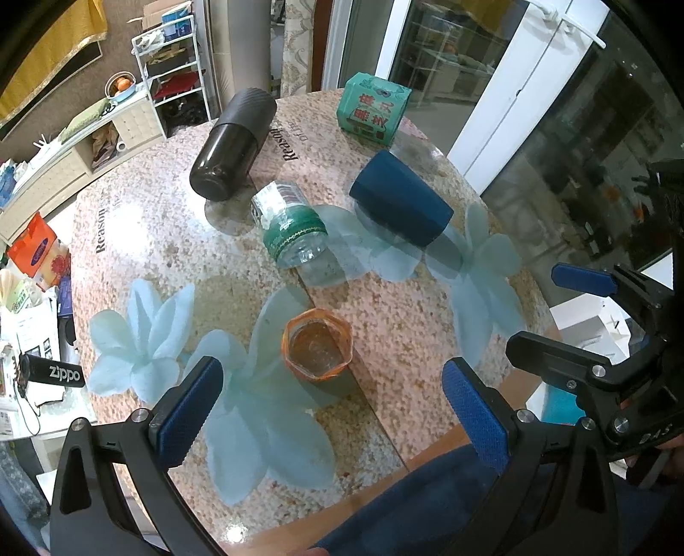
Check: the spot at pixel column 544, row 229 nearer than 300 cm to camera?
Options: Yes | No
Yes
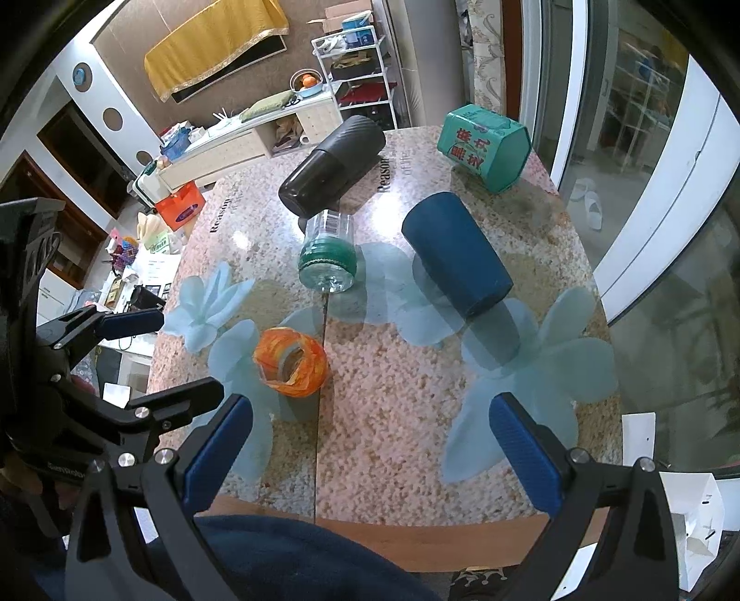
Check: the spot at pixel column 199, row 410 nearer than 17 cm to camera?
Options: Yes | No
Yes
